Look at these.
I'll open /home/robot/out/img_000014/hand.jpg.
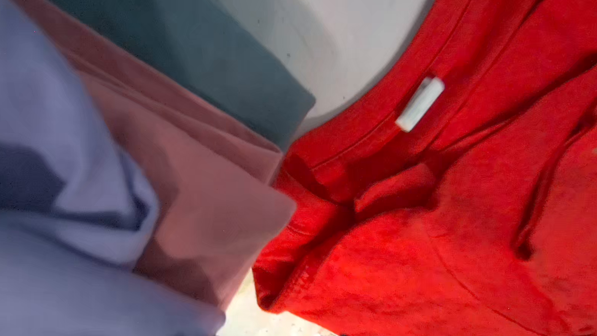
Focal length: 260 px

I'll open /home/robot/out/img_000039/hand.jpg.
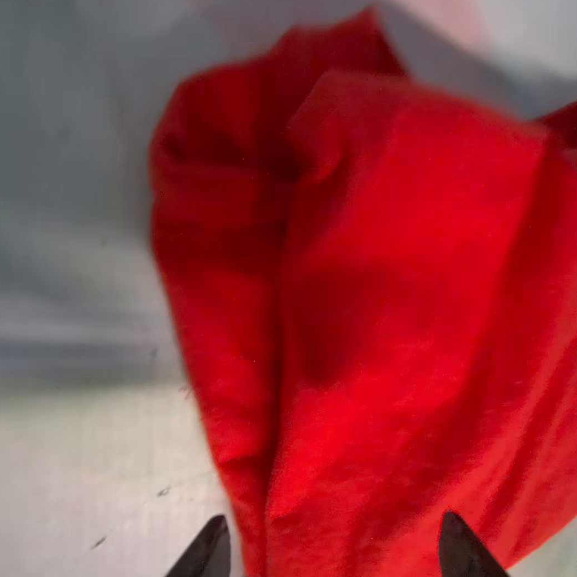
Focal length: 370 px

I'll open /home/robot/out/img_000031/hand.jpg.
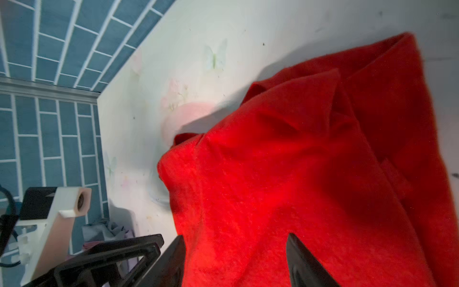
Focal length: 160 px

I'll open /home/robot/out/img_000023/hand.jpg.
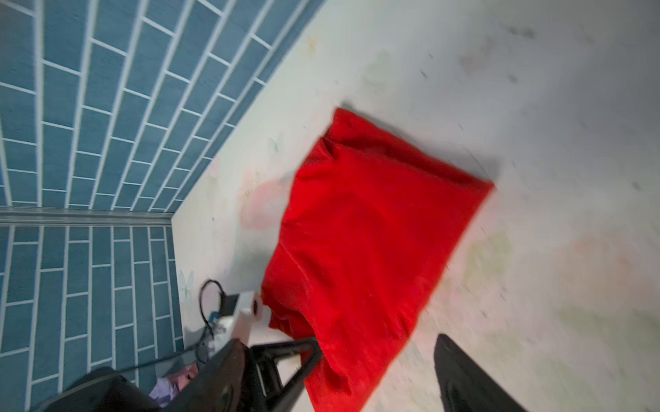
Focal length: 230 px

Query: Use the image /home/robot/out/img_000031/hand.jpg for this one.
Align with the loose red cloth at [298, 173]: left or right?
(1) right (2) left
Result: 1
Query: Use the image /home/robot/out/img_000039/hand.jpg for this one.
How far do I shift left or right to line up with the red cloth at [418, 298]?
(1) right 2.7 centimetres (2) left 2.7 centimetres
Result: 1
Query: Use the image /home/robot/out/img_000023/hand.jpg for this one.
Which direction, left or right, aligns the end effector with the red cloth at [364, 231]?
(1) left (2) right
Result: 2
